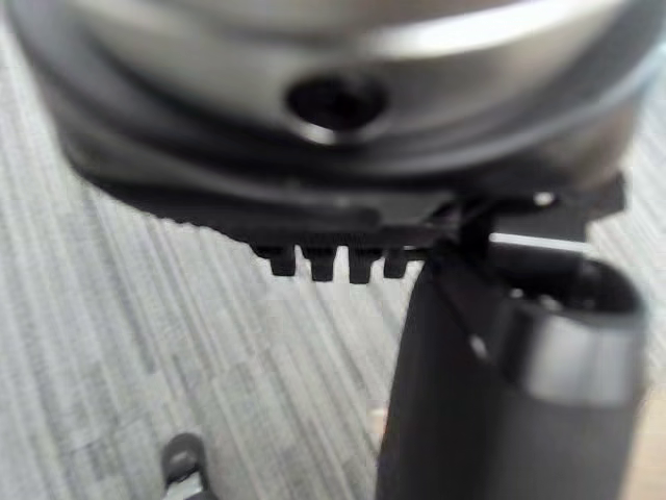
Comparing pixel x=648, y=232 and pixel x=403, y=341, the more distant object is pixel x=648, y=232.
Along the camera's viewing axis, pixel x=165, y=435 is 17.3 inches out.
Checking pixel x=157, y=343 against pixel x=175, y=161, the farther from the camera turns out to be pixel x=157, y=343.
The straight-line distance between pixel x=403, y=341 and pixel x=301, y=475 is 20.1 inches.
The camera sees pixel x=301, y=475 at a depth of 18.6 inches.
